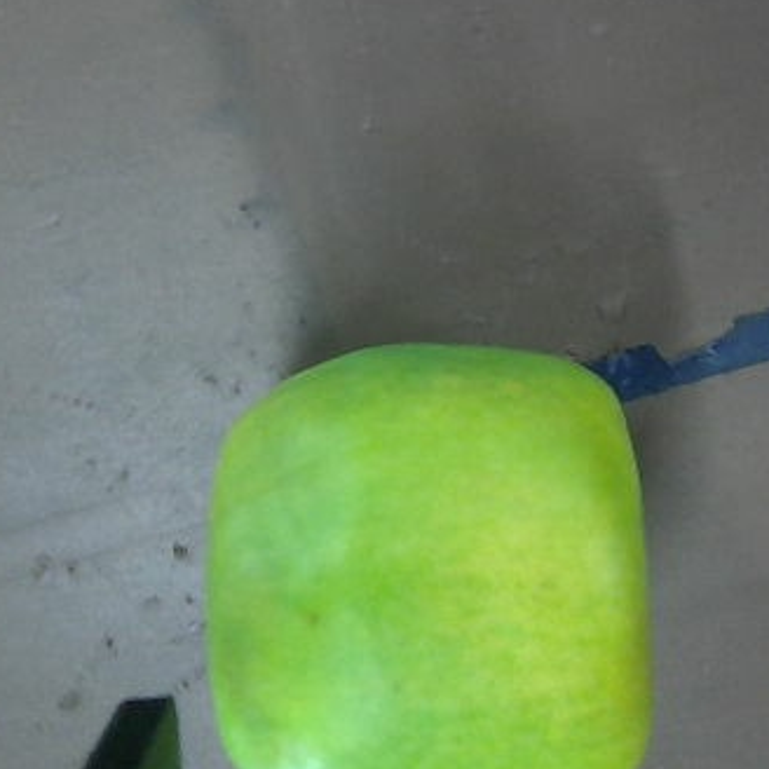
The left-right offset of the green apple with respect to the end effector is 0.01 m left.
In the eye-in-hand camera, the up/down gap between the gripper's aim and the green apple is 0.02 m up.
